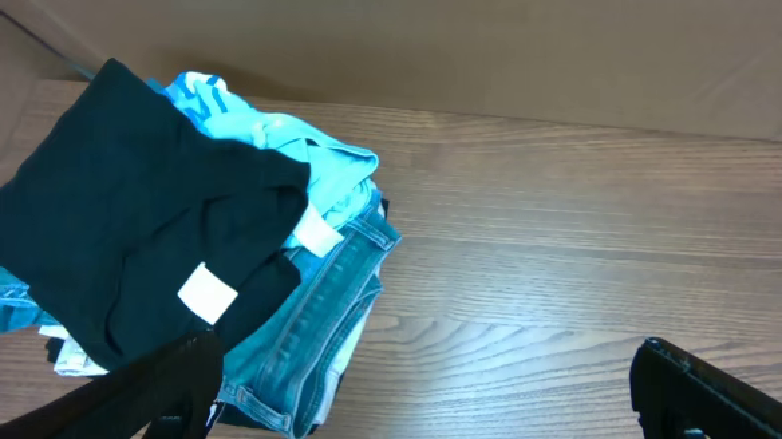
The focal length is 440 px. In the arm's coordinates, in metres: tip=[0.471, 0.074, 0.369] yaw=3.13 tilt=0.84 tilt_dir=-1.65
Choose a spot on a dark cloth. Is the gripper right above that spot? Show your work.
Dark cloth: at (138, 198)
Where the gripper would land: (400, 367)
Gap right in the picture ≈ -0.193 m
Gap up in the picture ≈ 0.108 m
Picture right, in the arm's axes = (cos(yaw), sin(yaw)) = (cos(3.13), sin(3.13)) = (-1.000, 0.012)
Picture up, in the arm's axes = (-sin(yaw), cos(yaw)) = (-0.012, -1.000)
Move = gap right × picture right + gap up × picture up = -0.193 × (-1.000, 0.012) + 0.108 × (-0.012, -1.000) = (0.192, -0.110) m
New position = tip + move = (0.471, 0.074) + (0.192, -0.110) = (0.663, -0.036) m
Distance to move = √(0.192² + (-0.110)²) = 0.221 m
Lined up (within 0.02 m)? 0.221 ≥ 0.02, so no
